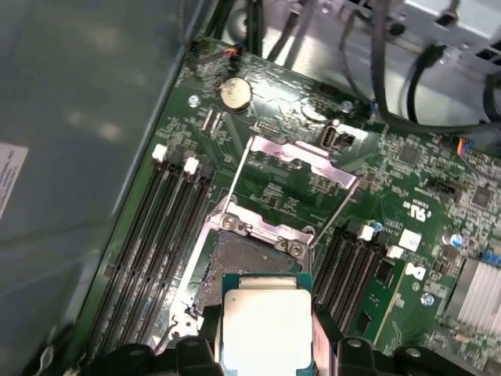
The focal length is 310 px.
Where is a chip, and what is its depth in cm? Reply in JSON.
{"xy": [482, 195], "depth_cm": 20.9}
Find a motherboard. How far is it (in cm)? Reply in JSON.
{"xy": [270, 172], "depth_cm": 20.5}
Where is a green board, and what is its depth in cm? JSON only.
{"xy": [291, 109], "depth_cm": 20.5}
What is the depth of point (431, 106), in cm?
22.1
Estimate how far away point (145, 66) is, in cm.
15.7
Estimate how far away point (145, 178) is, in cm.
20.1
